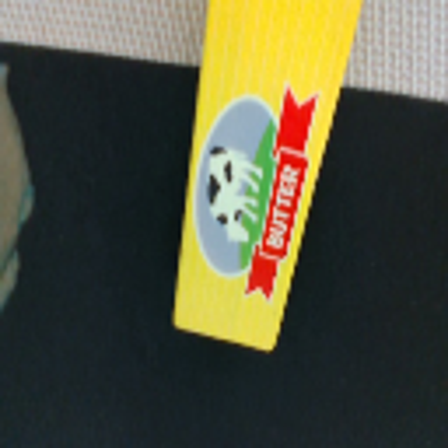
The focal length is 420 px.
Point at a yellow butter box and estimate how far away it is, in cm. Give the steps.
Position in the image: (274, 71)
Edges: (193, 146), (315, 177)
Size in pixels = √((315 - 193)² + (177 - 146)²) = 126 px
True size ≈ 3.1 cm
Distance from the camera = focal length × true size / size in pixels = 420 × 3.1 / 126 = 10.3 cm
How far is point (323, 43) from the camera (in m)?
0.094
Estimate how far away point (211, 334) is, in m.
0.129
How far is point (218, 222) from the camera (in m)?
0.114
